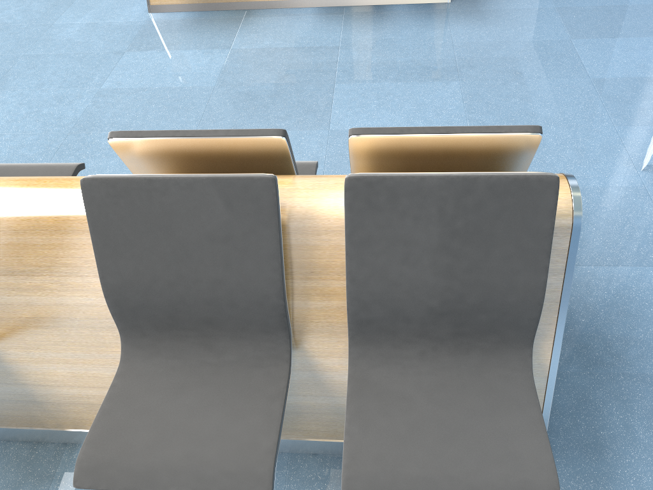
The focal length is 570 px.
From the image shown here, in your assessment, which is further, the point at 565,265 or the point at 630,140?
the point at 630,140

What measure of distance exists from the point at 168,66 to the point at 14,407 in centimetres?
252

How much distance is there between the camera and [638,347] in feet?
6.49

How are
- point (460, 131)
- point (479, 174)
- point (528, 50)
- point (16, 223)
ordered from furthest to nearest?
point (528, 50) → point (16, 223) → point (460, 131) → point (479, 174)

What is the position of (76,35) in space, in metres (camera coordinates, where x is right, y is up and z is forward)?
(-1.82, 1.53, 4.13)

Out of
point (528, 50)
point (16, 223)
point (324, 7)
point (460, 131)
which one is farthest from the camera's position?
point (324, 7)

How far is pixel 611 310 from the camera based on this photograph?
210 cm

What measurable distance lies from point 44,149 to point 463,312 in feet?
8.57

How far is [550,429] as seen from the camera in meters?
1.79

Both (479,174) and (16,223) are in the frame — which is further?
(16,223)

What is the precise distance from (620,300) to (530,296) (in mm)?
944

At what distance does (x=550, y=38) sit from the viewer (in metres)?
3.62

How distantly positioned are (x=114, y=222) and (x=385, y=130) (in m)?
0.73

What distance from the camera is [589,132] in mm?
2887

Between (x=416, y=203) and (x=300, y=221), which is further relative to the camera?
(x=300, y=221)

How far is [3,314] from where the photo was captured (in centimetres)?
166

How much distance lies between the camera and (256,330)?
1.55m

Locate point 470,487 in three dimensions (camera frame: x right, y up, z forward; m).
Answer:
(0.33, -0.55, 1.29)

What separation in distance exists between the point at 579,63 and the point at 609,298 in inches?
72.7

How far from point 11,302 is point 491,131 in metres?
1.42

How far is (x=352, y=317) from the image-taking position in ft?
4.88

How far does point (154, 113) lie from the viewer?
3.29 meters

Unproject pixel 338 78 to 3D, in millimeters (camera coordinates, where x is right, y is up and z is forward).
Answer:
(76, 1015, 3443)
